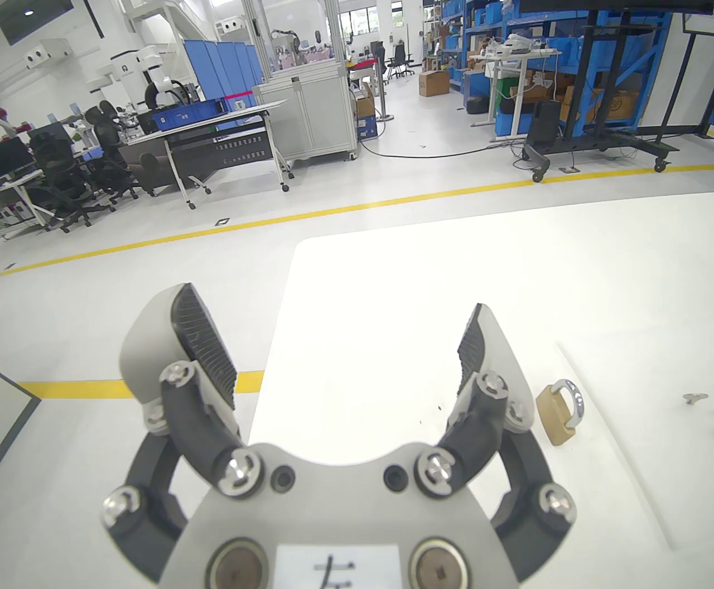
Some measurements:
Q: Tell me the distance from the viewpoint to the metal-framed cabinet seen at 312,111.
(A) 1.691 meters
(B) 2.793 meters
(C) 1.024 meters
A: B
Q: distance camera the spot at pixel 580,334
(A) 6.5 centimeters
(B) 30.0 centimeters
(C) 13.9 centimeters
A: B
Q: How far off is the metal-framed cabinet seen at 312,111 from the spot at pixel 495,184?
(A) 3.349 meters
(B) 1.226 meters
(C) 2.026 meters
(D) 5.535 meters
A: C
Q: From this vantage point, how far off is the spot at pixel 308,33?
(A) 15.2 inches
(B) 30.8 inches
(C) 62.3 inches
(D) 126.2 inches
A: D
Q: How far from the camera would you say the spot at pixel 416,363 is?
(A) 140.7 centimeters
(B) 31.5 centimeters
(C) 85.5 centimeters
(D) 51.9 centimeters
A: B
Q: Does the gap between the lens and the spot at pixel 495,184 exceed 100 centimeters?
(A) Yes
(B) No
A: A
